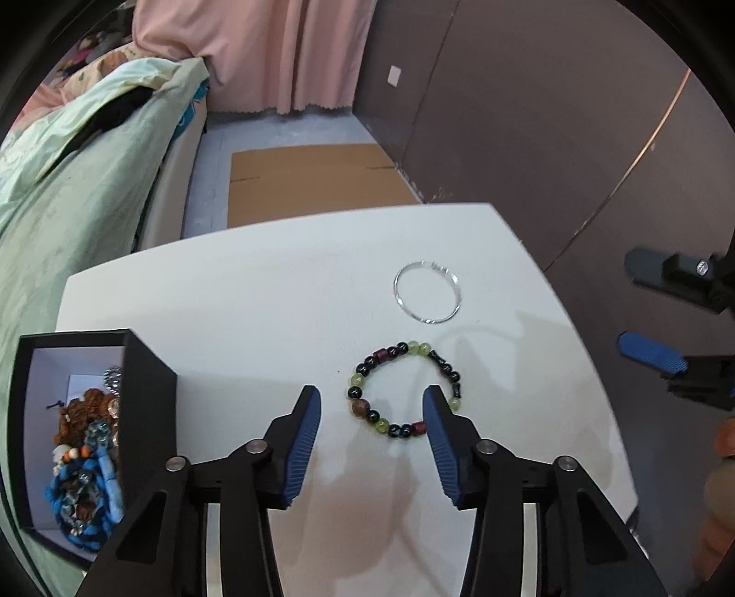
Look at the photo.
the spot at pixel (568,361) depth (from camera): 19 centimeters
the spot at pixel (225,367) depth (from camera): 15 centimeters
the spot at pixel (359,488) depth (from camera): 13 centimeters
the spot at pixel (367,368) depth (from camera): 16 centimeters
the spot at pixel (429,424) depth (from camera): 11 centimeters
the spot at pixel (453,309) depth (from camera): 20 centimeters
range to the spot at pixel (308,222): 21 centimeters
